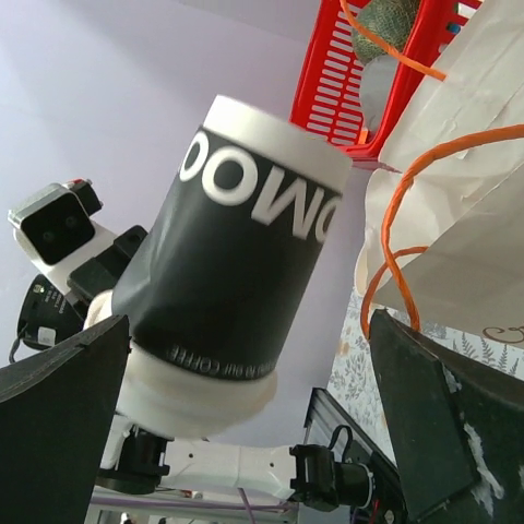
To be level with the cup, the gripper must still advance 1.1 centimeters.
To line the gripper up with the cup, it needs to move 0.6 centimeters left.
